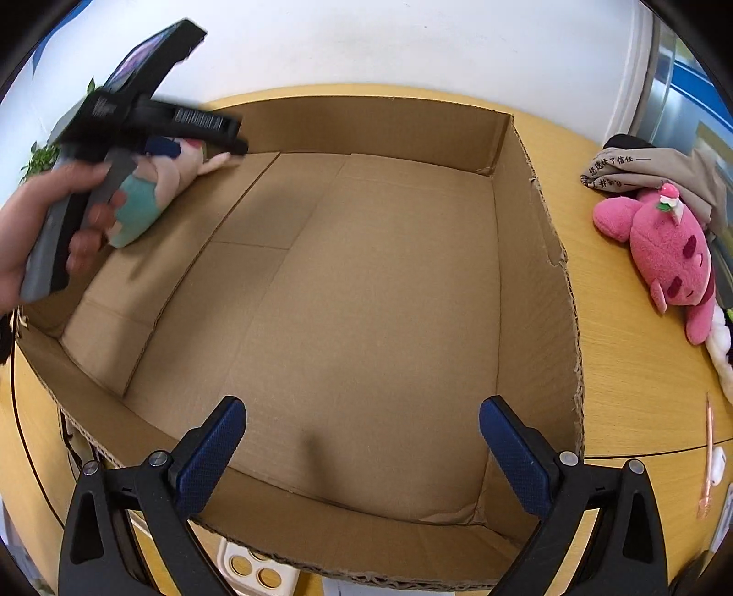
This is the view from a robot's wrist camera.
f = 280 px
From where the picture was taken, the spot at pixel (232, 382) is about 16.1 centimetres away.
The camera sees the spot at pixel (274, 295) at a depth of 19.3 centimetres.
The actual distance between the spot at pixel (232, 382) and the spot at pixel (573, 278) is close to 29.2 centimetres.
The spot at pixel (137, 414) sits 14.6 centimetres from the camera.
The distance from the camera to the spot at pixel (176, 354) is 17.0 centimetres.
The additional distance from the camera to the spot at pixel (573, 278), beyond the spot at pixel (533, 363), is 8.5 centimetres.
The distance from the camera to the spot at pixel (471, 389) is 15.6 centimetres.
